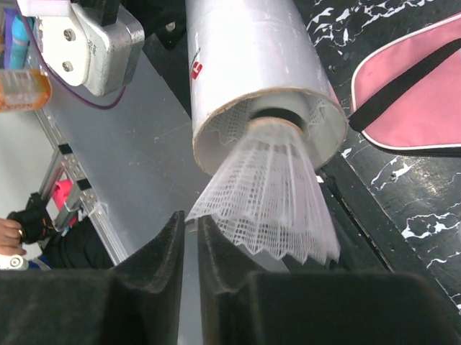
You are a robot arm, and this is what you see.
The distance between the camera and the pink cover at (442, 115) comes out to 27.0 centimetres.
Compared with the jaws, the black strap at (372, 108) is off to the right.
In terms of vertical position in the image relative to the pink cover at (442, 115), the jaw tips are further down.
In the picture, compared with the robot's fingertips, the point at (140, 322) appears lower.
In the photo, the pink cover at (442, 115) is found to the right of the gripper.
